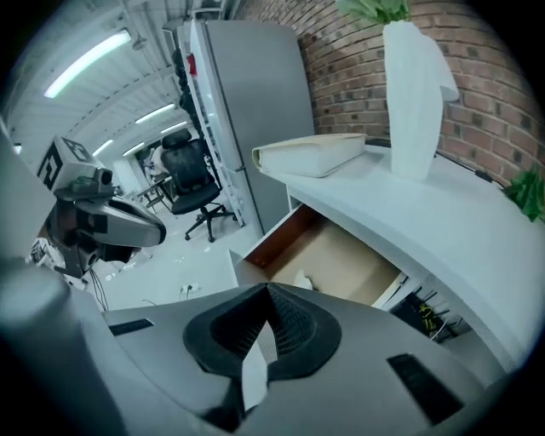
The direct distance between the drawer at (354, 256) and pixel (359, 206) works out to 243 mm.
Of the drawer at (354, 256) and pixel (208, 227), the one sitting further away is pixel (208, 227).
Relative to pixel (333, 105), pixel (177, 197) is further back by 771 mm.
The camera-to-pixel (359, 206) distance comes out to 108 mm.
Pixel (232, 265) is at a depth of 292 mm.
